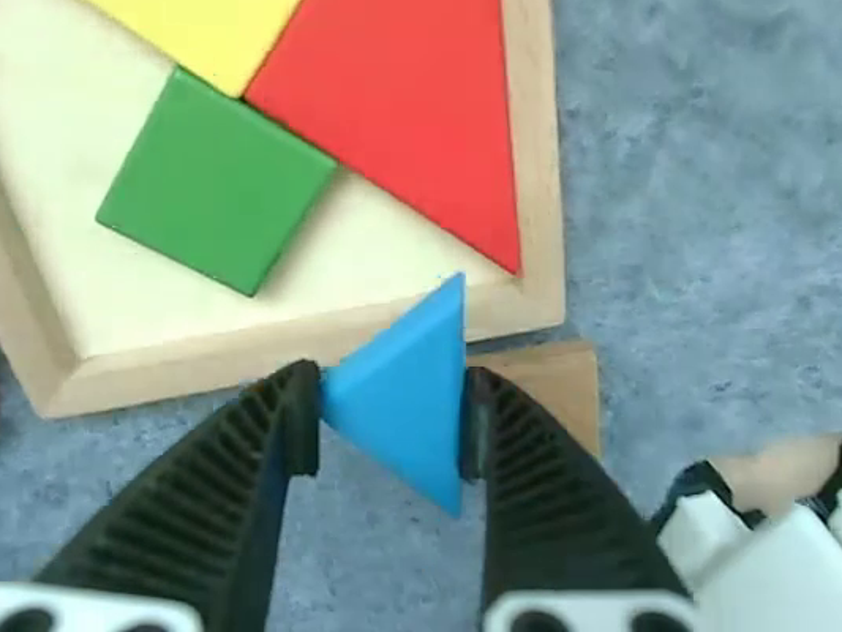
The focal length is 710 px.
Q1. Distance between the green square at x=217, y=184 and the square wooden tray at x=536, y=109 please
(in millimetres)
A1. 62

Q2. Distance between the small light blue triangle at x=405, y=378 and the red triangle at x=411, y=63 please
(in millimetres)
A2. 56

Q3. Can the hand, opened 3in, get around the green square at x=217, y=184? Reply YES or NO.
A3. YES

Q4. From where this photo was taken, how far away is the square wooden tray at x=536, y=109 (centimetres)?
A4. 13.5

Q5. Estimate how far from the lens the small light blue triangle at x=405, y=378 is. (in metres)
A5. 0.119

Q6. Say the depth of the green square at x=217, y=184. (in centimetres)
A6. 13.6

